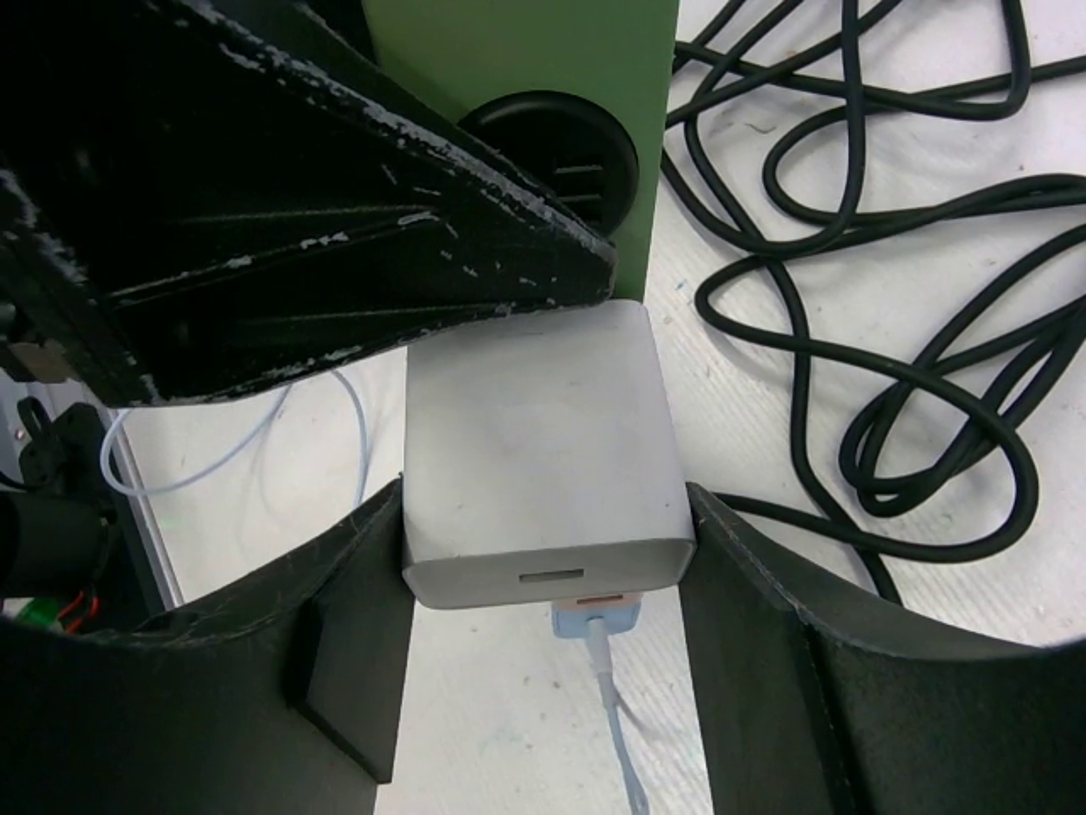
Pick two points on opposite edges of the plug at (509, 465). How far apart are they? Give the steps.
Real size ≈ 5.2 cm
Edge pixels: (405, 482), (674, 439)
Size in the image = √((674 − 405)² + (482 − 439)²) = 272 px
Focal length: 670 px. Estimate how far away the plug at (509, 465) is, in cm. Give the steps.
Depth = focal length × real size ÷ size in the image = 670 × 5.2 ÷ 272 = 12.8 cm
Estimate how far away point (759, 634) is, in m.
0.086
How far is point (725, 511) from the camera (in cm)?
12.2
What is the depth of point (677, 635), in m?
0.303
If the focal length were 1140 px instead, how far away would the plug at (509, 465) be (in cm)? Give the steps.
Depth = focal length × real size ÷ size in the image = 1140 × 5.2 ÷ 272 = 21.8 cm
